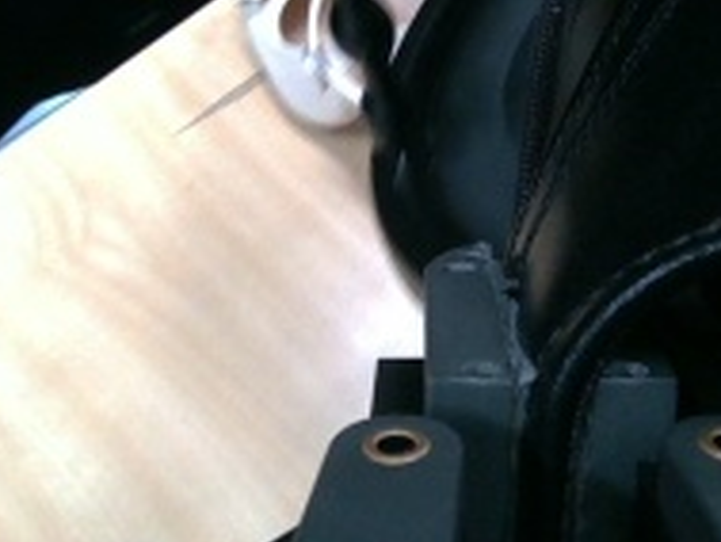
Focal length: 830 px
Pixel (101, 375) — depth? It's roughly 14 in from the lens.
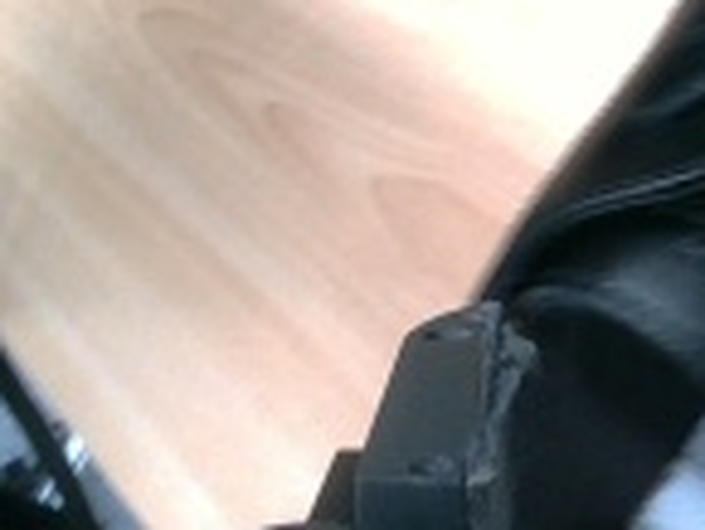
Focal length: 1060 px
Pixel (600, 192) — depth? It's roughly 5 in from the lens.
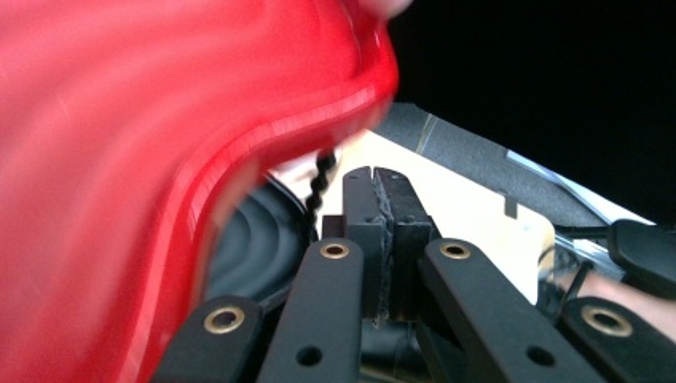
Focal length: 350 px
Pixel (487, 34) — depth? It's roughly 46 in from the lens.
